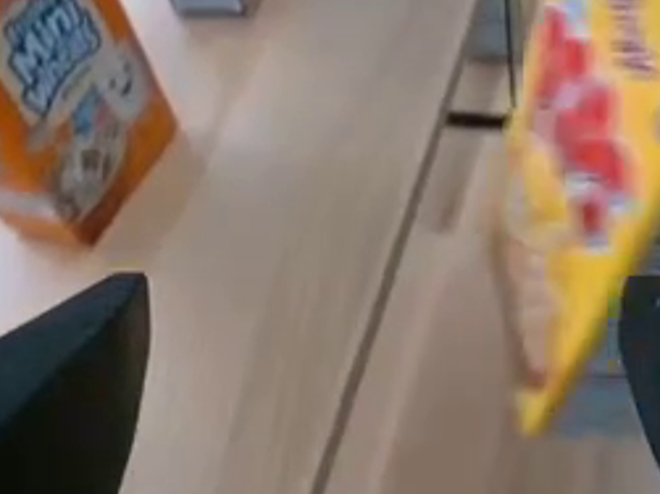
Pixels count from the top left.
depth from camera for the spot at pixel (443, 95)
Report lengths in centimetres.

35 centimetres

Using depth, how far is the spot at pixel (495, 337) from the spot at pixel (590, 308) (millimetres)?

283 millimetres

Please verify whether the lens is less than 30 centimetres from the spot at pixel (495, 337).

no

